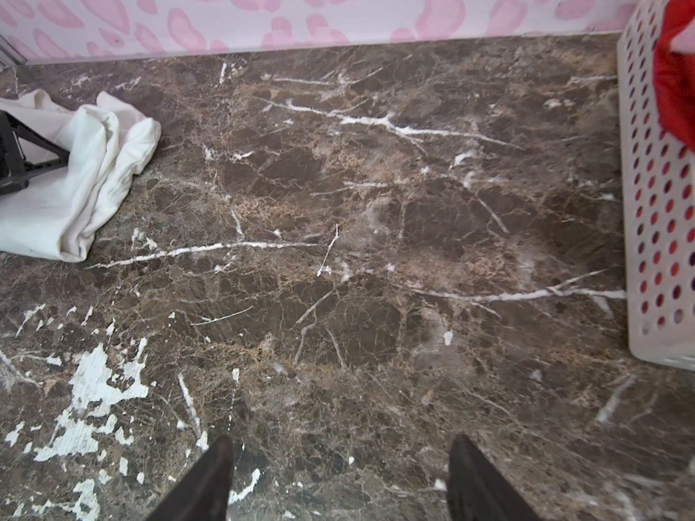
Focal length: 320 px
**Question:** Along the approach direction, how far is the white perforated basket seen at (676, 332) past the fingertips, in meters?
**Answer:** 0.10m.

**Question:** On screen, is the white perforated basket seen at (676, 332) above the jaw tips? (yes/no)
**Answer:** Yes.

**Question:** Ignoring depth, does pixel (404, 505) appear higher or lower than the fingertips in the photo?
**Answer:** Lower.

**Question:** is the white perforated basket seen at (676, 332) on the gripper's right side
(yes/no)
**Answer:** Yes.

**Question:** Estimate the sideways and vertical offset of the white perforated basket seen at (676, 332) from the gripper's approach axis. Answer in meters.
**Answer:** Right 0.20m, then down 0.03m.

